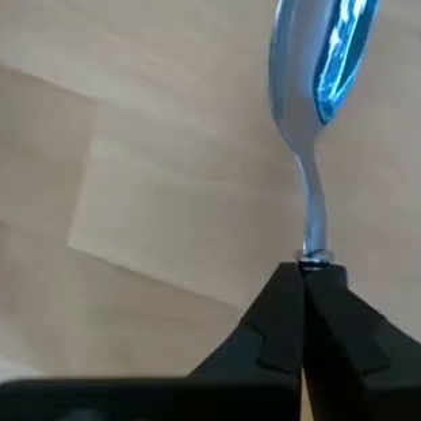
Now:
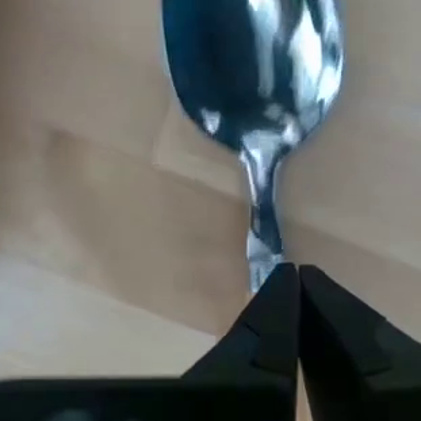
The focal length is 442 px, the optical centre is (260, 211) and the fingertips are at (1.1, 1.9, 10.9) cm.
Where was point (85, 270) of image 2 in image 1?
[11, 346]
